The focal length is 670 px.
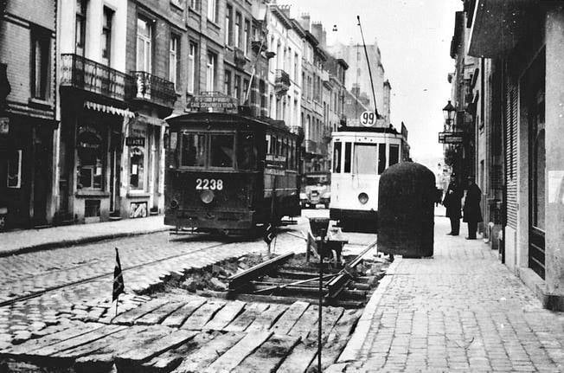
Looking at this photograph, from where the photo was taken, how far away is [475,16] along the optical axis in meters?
9.57

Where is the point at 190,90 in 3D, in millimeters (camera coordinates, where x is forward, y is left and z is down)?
(32750, 4486, -4720)

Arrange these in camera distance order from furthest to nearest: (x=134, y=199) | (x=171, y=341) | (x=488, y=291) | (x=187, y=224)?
1. (x=134, y=199)
2. (x=187, y=224)
3. (x=488, y=291)
4. (x=171, y=341)

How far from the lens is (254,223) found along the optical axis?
56.3ft

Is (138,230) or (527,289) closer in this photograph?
(527,289)

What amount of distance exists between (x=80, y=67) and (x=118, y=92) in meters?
2.65

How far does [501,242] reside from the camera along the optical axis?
13.0m

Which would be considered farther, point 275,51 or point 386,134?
point 275,51

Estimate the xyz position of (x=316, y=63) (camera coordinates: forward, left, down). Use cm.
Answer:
(6638, -340, -1224)

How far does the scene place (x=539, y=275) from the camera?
31.0ft

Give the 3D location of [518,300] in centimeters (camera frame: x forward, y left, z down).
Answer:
(845, -300, 145)

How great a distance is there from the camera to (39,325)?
692 cm

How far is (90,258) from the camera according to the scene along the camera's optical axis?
1331 cm

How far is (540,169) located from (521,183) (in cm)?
62

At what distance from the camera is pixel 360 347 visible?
19.6ft

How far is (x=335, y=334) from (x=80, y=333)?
104 inches

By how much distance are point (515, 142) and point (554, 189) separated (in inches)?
144

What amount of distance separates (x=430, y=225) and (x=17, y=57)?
1305 cm

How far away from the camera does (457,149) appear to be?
4734cm

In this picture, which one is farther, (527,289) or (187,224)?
(187,224)

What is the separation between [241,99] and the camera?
136 feet

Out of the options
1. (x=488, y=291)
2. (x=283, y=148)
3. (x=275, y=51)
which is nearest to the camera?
(x=488, y=291)

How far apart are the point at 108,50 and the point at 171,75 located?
6.11 meters
